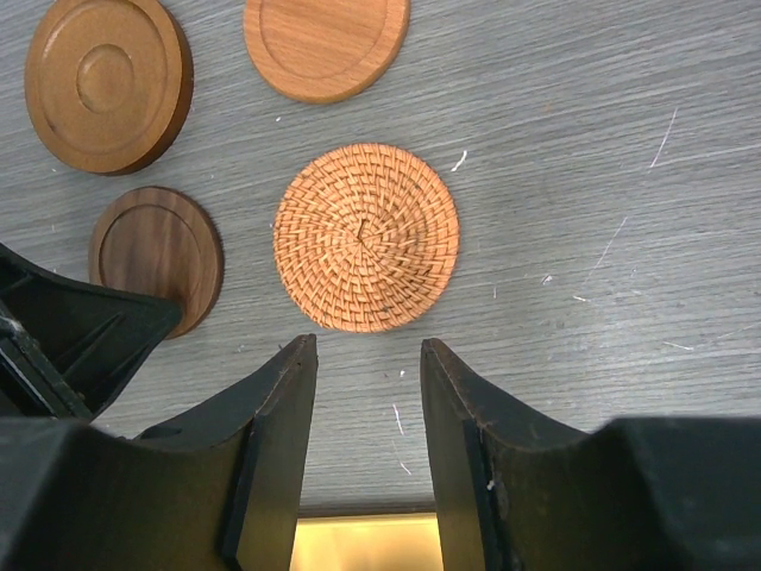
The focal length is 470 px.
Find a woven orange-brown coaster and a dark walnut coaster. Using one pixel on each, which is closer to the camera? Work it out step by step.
Woven orange-brown coaster: at (369, 228), depth: about 24.0 cm
Dark walnut coaster: at (155, 244), depth: about 27.0 cm
Depths: 24.0 < 27.0
Answer: woven orange-brown coaster
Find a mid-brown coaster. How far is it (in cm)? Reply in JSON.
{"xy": [318, 50], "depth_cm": 24.2}
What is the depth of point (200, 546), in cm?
6.0
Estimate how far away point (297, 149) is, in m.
0.253
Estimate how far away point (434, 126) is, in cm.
23.6
